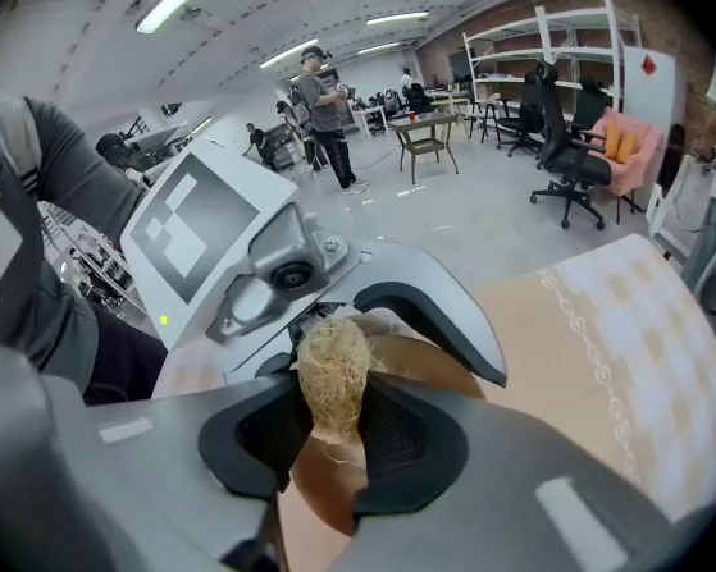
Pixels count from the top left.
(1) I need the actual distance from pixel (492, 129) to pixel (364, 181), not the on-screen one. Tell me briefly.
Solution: Best guess: 2.76 m.
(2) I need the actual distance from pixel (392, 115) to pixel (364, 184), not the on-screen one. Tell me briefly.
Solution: Best guess: 4.04 m.
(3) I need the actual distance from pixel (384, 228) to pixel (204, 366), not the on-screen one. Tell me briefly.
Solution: Best guess: 1.67 m.
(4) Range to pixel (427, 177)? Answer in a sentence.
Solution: Pixel (427, 177) sits about 2.07 m away.
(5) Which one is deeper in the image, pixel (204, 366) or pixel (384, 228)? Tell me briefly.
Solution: Pixel (384, 228).
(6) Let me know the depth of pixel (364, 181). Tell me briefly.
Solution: 2.50 m, roughly.
